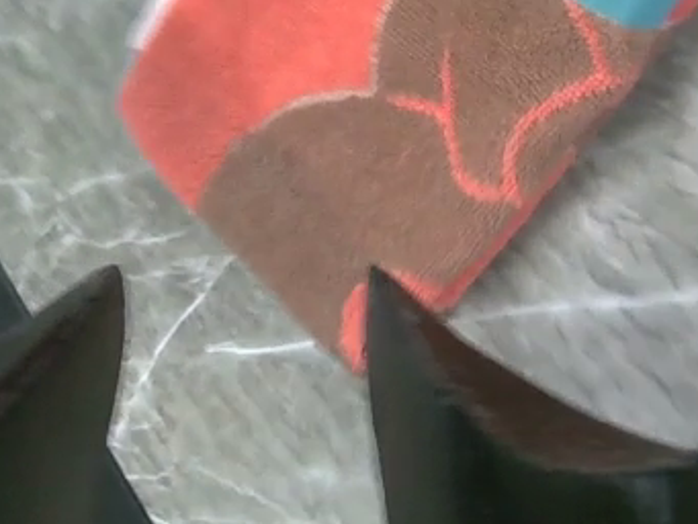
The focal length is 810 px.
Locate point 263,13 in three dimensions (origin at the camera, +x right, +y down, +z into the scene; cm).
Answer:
(-2.6, -7.6, 24.0)

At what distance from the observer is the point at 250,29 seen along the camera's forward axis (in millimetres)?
244

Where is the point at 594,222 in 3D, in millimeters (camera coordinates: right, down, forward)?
(66, -11, 224)

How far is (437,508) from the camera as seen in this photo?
0.267 ft

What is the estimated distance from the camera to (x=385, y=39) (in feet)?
0.735

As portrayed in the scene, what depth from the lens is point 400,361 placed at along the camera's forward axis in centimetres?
10.4

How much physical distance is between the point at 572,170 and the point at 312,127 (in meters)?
0.077

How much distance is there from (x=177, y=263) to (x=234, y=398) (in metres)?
0.060

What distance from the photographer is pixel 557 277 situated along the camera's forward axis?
236 millimetres

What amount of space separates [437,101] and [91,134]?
175 mm

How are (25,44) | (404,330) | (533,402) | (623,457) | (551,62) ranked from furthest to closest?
(25,44) → (551,62) → (404,330) → (533,402) → (623,457)

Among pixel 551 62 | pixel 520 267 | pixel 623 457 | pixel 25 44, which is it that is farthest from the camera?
pixel 25 44

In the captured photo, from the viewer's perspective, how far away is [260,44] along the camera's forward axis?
0.801ft

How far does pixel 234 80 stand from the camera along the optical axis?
0.253 meters

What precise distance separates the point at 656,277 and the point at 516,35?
75 mm

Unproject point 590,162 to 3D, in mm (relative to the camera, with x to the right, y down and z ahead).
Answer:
(64, -27, 220)

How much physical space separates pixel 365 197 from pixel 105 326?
4.94 inches

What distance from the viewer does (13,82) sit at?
35.6cm

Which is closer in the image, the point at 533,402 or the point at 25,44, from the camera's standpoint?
the point at 533,402

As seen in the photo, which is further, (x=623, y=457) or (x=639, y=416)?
(x=639, y=416)

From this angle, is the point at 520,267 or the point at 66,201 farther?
the point at 66,201

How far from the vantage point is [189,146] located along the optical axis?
0.880 feet

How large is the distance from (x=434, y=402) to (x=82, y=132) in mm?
287
